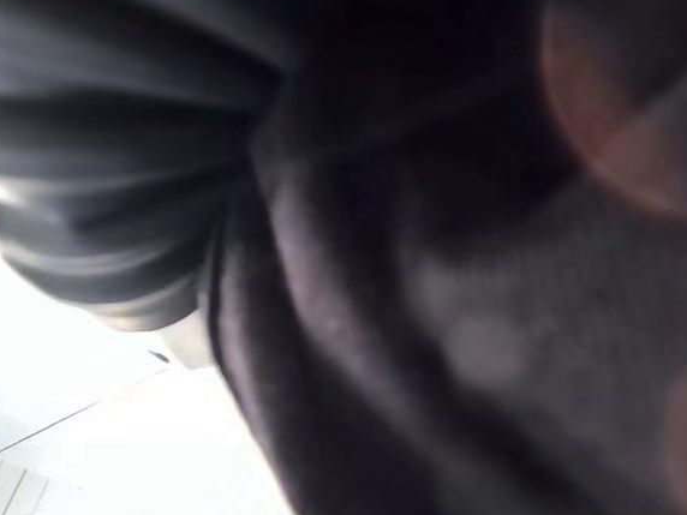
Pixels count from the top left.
What distance is the cloth at (393, 282) from the camera at? Measured from the camera, the cloth at (393, 282) is 7.2 cm away.
distance from camera to the point at (508, 355)? In camera coordinates, the point at (508, 355) has a depth of 6.7 cm.
Quick check: how far is the cloth at (393, 282) from the point at (298, 328)? The cloth at (393, 282) and the point at (298, 328) sit about 2.1 cm from each other.
How far is the point at (7, 228) from me, looking through this camera? The point at (7, 228) appears at a camera distance of 6.6 cm.
Judge whether the point at (298, 328) lies more than 10 cm away from the camera. Write 1 for yes and 0 for no. 0
Range to the point at (597, 253)? The range from the camera to the point at (597, 253) is 6.3 cm.
